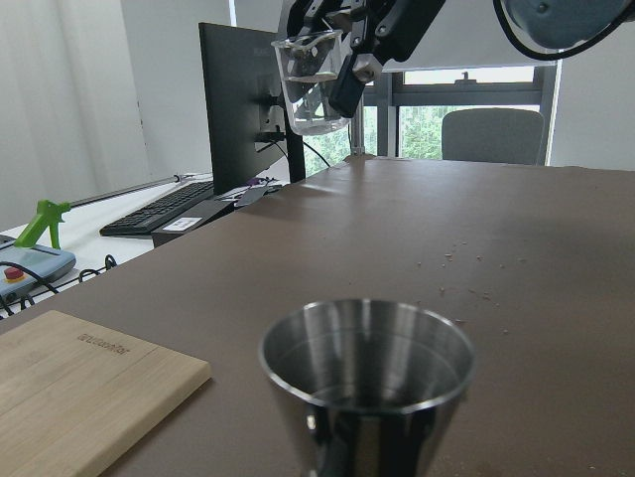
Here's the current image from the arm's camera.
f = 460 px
### Let me know the depth of the spot at (23, 156). In cm, please.
about 238.4 cm

### Let me know the depth of the spot at (512, 427). In cm, please.
about 35.8 cm

### Let me know the depth of the spot at (325, 280). In cm, please.
about 61.5 cm

